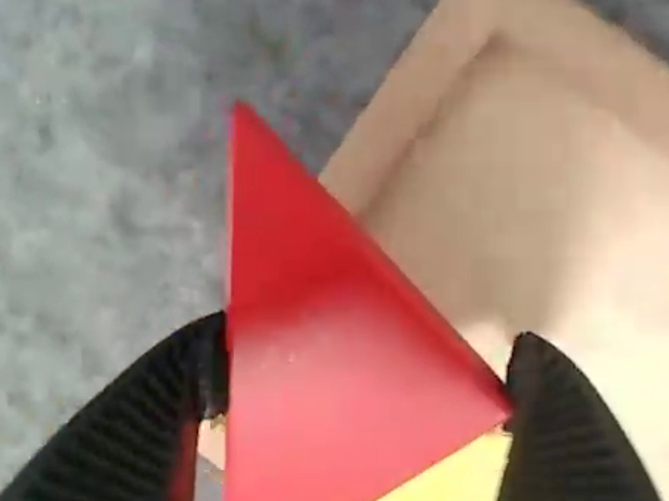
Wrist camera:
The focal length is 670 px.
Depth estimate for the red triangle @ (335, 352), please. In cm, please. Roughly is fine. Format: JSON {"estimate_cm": 10}
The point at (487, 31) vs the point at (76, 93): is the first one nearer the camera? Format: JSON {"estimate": true}
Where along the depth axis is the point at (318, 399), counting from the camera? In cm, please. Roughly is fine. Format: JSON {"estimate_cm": 11}
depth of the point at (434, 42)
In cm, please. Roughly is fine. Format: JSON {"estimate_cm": 11}
